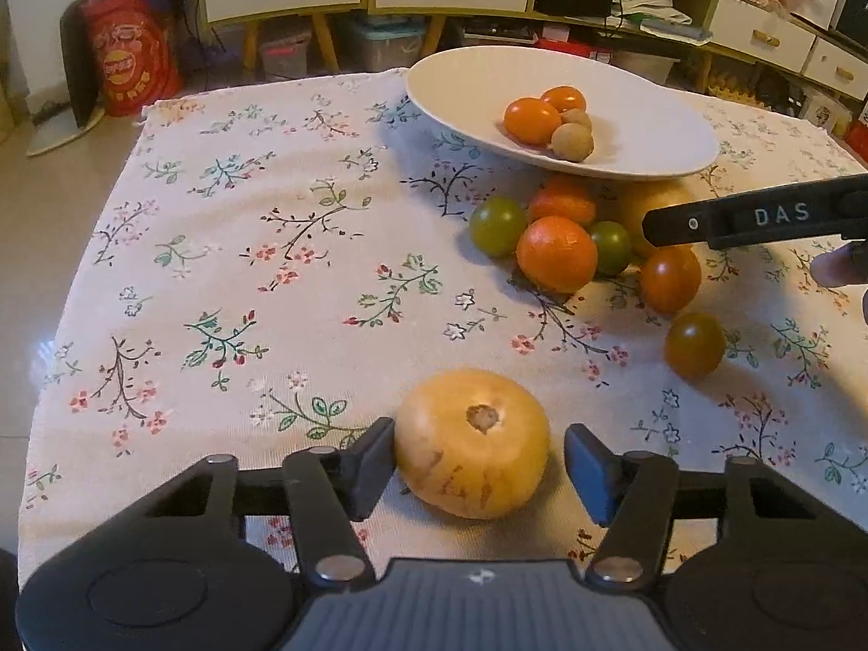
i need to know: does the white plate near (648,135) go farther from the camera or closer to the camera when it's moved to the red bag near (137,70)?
farther

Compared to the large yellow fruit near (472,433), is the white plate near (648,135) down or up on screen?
up

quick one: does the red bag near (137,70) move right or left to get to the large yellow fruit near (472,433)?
right

